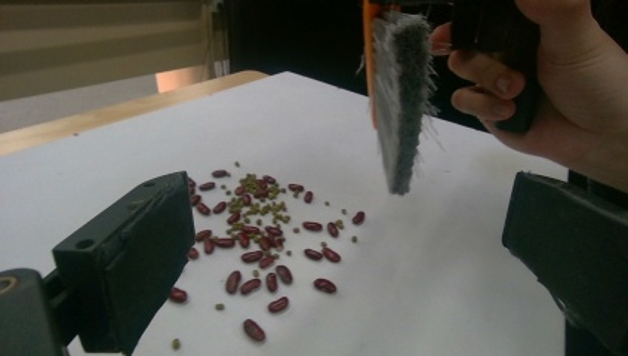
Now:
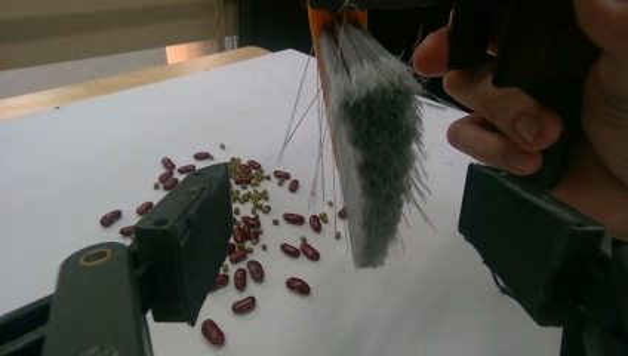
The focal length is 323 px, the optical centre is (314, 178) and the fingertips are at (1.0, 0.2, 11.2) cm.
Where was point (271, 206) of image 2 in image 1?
[290, 216]
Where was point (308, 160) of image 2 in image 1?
[320, 173]
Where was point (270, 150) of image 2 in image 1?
[282, 165]
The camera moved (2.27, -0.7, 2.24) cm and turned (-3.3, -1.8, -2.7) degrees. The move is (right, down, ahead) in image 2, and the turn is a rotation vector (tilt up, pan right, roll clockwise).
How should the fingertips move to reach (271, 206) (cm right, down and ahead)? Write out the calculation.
Match in image 1: (290, 216)
Lens distortion: small
Corrected for the turn = (290, 216) rotated by (3.3, 1.8, 2.7) degrees = (299, 196)
Parallax in x = 299 - 271 = 28 px
Pixels from centre = 299 - 314 = -15 px
Depth = (focal length * move right - pixels from centre * move ahead) / parallax = (323 * 2.27 - (-15) * 2.24) / 28 = (733.21 - (-33.6)) / 28 = 766.81 / 28 = 27.4 cm
Right of the camera = (x - centre x) * depth / focal length = (271 - 314) * 27.4 / 323 = -3.6 cm
Down from the camera = (y - centre y) * depth / focal length = (206 - 178) * 27.4 / 323 = 2.4 cm
From the fingertips = (right, down, depth) - fingertips = (-3.6, 2.4, 27.4) - (1.0, 0.2, 11.2) = (-4.6, 2.2, 16.2) cm
Would the fingertips close on that exact spot? no
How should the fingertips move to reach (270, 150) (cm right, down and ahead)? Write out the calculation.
Match in image 1: (282, 165)
Lens distortion: small
Corrected for the turn = (282, 165) rotated by (3.3, 1.8, 2.7) degrees = (293, 145)
Parallax in x = 293 - 270 = 23 px
Pixels from centre = 293 - 314 = -21 px
Depth = (focal length * move right - pixels from centre * move ahead) / parallax = (323 * 2.27 - (-21) * 2.24) / 23 = (733.21 - (-47.04)) / 23 = 780.25 / 23 = 33.9 cm
Right of the camera = (x - centre x) * depth / focal length = (270 - 314) * 33.9 / 323 = -4.6 cm
Down from the camera = (y - centre y) * depth / focal length = (150 - 178) * 33.9 / 323 = -2.9 cm
From the fingertips = (right, down, depth) - fingertips = (-4.6, -2.9, 33.9) - (1.0, 0.2, 11.2) = (-5.6, -3.1, 22.7) cm
Would the fingertips close on that exact spot? no
